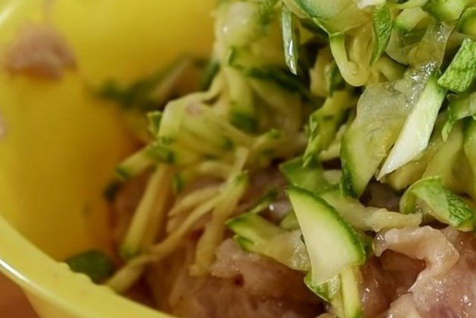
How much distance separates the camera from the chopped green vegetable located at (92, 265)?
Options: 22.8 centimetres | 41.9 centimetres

41.9 centimetres

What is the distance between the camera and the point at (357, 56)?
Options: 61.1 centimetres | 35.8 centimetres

35.8 centimetres

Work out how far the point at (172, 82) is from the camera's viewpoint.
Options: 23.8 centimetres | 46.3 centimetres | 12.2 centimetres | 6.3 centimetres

46.3 centimetres

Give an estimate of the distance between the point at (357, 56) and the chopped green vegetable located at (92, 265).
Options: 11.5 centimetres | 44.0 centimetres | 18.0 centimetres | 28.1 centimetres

11.5 centimetres

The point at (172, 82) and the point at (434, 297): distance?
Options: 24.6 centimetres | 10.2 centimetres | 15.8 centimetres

15.8 centimetres

